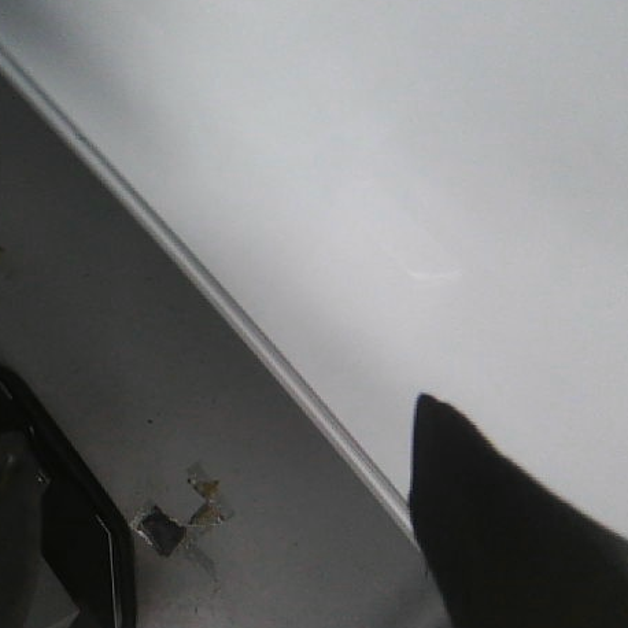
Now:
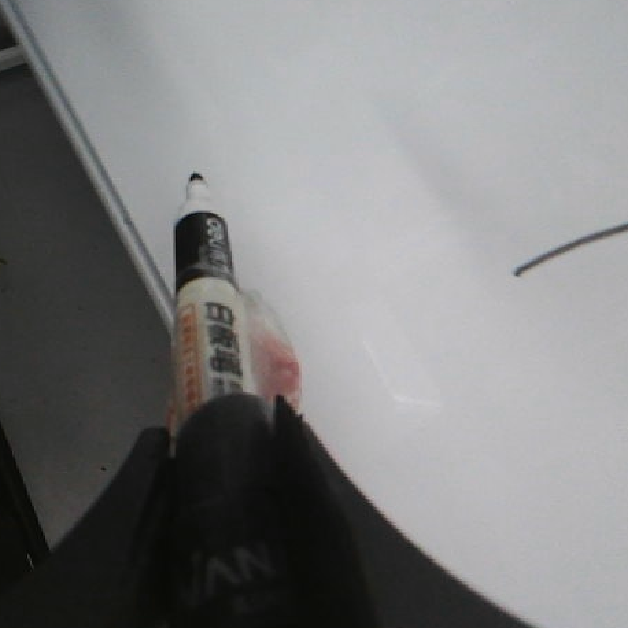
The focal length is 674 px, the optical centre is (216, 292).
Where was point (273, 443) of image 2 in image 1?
on the gripper
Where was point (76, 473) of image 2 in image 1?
[124, 431]
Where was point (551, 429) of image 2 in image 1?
[548, 189]
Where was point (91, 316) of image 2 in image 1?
[98, 278]
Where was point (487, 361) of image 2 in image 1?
[466, 142]
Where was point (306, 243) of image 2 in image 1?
[258, 88]
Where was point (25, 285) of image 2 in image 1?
[27, 265]
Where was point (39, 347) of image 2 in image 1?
[56, 321]
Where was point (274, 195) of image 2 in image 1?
[214, 49]
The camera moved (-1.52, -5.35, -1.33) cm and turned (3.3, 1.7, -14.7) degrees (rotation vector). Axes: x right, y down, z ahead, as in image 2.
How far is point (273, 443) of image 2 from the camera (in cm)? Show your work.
In image 1: it moves with the camera, so can't triangulate
Depth: about 10.4 cm
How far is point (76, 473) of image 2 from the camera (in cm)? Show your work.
In image 1: (124, 431)
Lens distortion: small
Without the rotation = (124, 431) rotated by (-3.3, -1.7, 14.7) degrees = (65, 441)
Parallax in y = 441 - 473 = -32 px
Pixels from centre = 441 - 292 = 149 px
Depth = (focal length * move down - pixels from centre * move ahead) / parallax = (674 * (-5.35) - 149 * (-1.33)) / (-32) = (-3605.9 - (-198.17)) / (-32) = -3407.73 / (-32) = 106.5 cm
